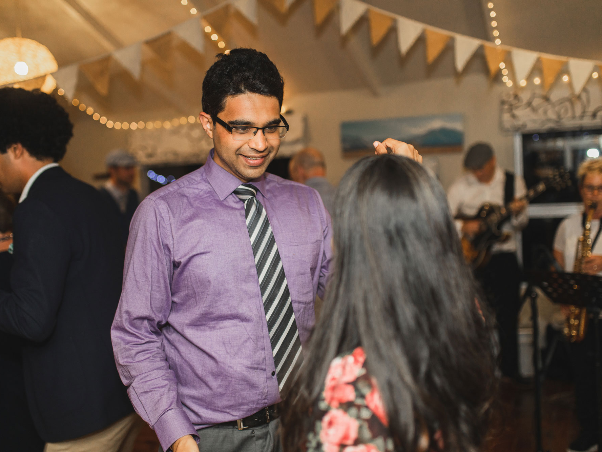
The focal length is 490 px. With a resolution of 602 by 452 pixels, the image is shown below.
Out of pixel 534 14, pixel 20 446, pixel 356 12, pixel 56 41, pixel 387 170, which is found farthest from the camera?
pixel 56 41

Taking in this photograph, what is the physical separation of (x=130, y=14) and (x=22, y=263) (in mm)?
4121

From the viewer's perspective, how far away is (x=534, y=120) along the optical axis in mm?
4944

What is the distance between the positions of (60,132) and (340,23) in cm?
338

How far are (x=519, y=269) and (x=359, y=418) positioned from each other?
12.3 feet

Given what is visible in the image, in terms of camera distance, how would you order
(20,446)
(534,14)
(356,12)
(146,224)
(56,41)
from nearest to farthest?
(146,224), (20,446), (356,12), (534,14), (56,41)

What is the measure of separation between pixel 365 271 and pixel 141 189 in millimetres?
6164

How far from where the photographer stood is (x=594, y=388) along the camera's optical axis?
2898 mm

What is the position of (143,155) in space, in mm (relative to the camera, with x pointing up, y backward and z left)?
(902, -6300, 2021)

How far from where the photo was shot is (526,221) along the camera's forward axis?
422 cm

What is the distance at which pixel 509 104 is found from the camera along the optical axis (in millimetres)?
5019

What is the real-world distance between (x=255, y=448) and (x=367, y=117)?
484cm

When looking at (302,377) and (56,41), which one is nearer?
(302,377)

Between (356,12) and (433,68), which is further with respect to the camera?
(433,68)

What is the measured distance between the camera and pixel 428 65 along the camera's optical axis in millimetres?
5227

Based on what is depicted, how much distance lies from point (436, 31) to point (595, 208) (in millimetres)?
1461

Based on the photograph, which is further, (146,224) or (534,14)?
(534,14)

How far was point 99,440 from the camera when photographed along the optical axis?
149 centimetres

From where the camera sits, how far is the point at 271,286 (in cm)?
123

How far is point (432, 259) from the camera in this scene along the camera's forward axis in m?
0.80

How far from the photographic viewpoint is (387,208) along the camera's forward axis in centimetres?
78

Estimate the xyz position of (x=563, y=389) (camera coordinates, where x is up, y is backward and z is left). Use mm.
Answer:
(-1271, -3869, -2041)

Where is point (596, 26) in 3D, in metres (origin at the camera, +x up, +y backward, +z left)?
(1.76, -4.42, -2.61)
